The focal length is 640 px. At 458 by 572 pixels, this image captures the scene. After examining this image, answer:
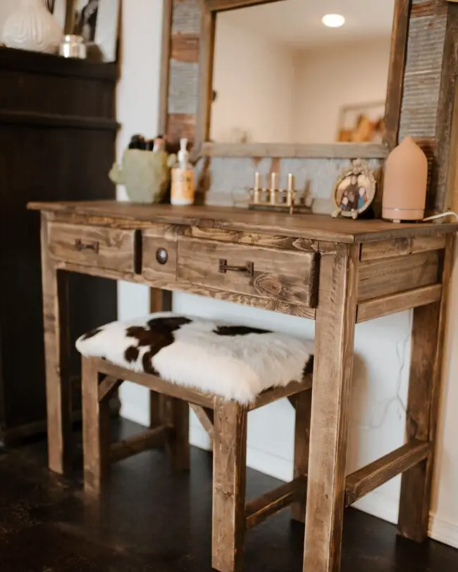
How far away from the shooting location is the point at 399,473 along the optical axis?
63.6 inches

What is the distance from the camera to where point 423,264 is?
4.94 ft

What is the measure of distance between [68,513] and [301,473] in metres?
0.66

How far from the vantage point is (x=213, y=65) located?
77.9 inches

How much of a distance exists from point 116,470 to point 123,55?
4.68ft

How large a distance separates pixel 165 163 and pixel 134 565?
3.78ft

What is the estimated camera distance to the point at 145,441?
202cm

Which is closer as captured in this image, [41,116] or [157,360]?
[157,360]

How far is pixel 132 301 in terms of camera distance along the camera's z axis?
7.88 feet

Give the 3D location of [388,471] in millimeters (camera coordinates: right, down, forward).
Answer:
(378, 439, 1522)

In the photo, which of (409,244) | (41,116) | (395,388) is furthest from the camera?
(41,116)

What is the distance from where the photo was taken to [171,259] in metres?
1.57

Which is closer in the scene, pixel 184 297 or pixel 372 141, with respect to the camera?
pixel 372 141

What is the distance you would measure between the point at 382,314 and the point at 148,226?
62cm

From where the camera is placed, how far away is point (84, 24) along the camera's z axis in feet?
7.66

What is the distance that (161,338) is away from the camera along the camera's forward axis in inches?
65.9

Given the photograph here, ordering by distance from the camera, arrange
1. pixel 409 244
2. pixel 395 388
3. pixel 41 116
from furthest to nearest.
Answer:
pixel 41 116 → pixel 395 388 → pixel 409 244

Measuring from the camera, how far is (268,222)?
1.39 metres

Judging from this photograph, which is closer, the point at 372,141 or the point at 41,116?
the point at 372,141

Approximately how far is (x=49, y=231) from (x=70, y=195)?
1.21 ft

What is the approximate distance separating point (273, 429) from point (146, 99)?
1196mm

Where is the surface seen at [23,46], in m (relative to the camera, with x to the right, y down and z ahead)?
(-0.67, -0.79, 2.10)

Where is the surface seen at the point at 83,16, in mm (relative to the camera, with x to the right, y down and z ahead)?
(-527, -978, 2328)
